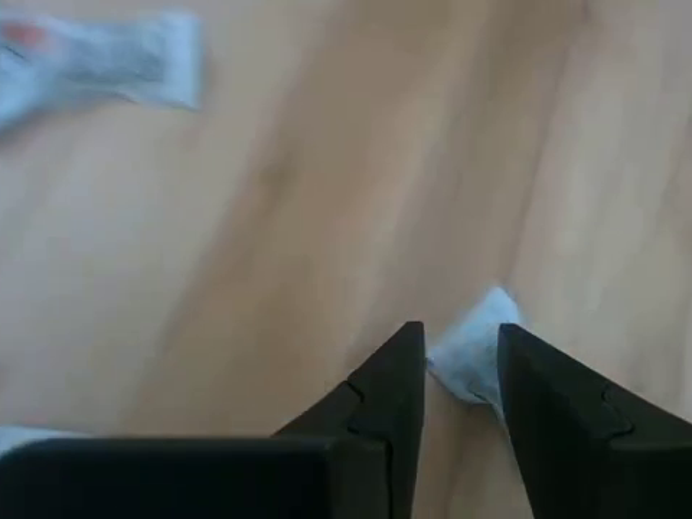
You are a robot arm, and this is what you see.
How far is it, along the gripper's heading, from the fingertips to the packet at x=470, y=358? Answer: ~0.008 m
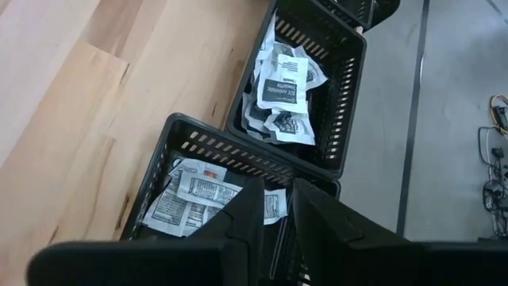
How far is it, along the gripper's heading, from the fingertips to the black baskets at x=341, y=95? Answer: ~0.169 m
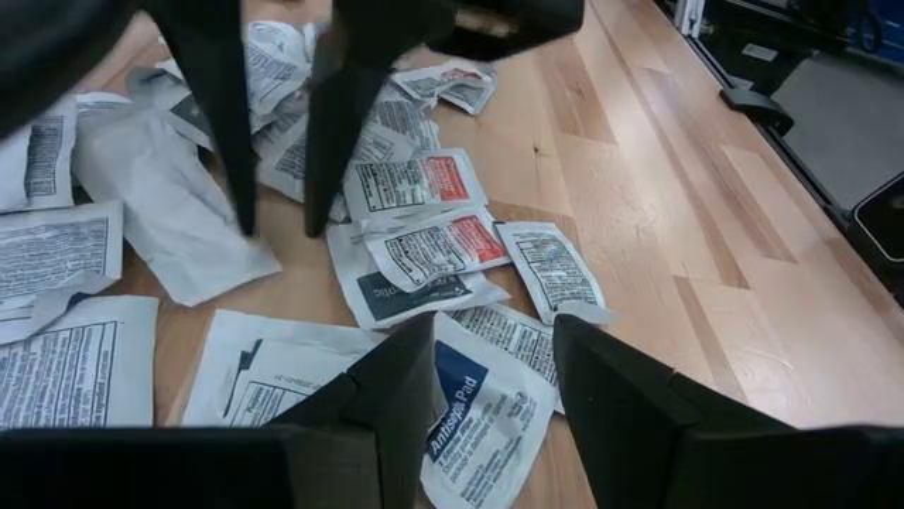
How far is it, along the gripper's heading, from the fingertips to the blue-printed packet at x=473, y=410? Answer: ~0.011 m
